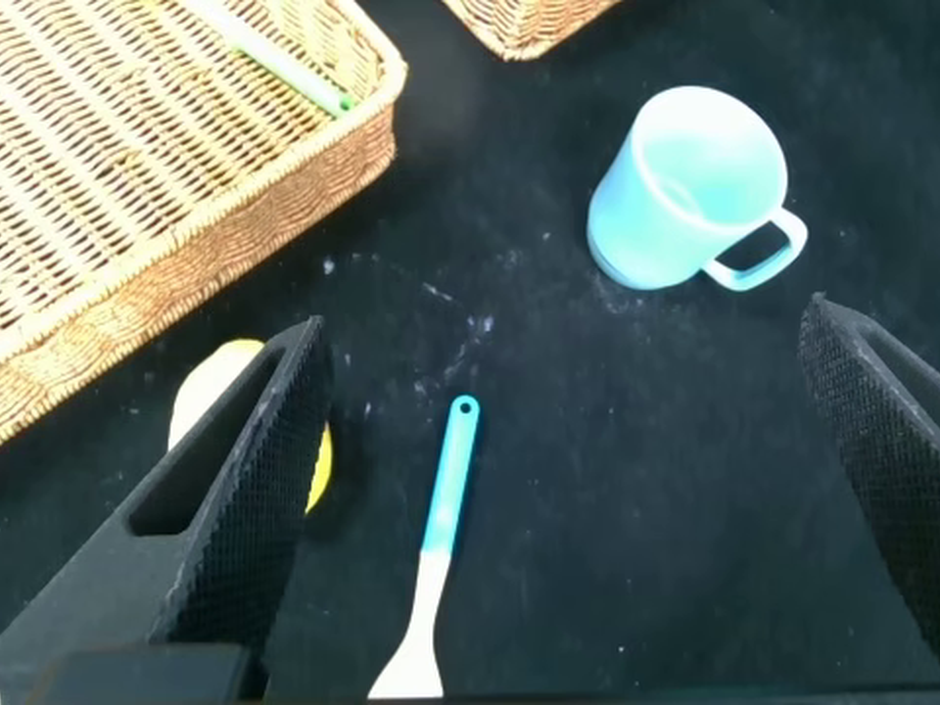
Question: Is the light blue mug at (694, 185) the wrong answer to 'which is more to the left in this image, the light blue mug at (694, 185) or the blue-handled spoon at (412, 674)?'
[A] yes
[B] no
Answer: A

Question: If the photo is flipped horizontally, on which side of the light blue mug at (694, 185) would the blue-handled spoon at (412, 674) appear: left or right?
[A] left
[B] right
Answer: B

